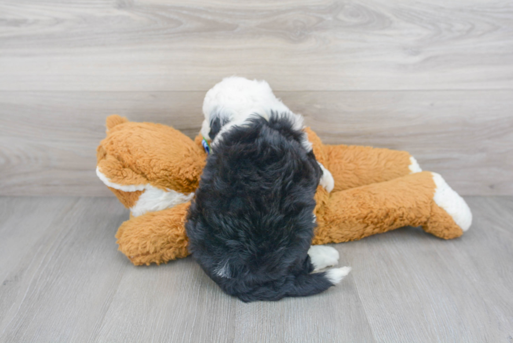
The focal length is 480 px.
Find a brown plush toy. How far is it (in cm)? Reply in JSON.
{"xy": [339, 212], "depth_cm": 74.4}
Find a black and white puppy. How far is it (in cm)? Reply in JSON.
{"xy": [260, 211], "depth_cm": 60.5}
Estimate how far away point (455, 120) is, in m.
0.85
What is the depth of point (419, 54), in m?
0.81
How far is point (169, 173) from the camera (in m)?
0.71
